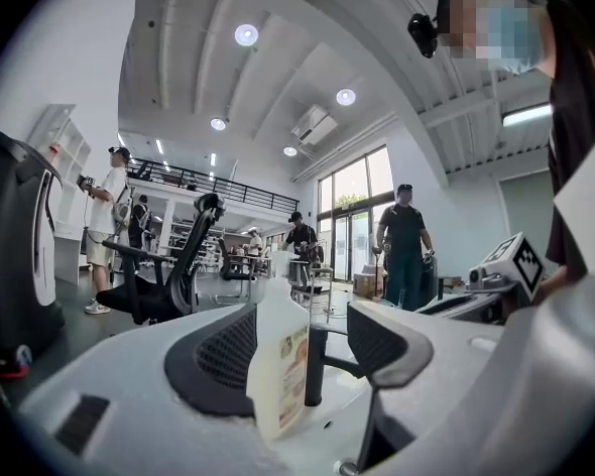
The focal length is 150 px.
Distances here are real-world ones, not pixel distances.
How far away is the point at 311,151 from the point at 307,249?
5061 mm

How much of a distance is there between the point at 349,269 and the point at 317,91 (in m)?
5.854

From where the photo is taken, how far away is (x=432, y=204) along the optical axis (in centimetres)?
261.1

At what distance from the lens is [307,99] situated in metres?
3.887

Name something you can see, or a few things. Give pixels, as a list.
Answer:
- bottle [281,373]

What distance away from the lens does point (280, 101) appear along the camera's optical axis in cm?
414.6

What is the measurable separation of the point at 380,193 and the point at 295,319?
15.671 ft

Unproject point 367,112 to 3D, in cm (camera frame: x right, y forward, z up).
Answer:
(222.8, 371.2, 403.2)

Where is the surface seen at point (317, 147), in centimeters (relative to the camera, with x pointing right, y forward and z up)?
(81.3, 581.3, 383.7)

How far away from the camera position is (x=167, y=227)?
4.407 metres

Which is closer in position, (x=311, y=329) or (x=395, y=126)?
(x=311, y=329)

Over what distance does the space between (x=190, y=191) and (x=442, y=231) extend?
24.501 ft

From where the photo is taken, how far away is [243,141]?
225.01 inches

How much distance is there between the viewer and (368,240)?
4341mm

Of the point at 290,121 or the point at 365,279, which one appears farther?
the point at 290,121

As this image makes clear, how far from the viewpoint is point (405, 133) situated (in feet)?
10.046

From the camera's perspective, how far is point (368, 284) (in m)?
3.267
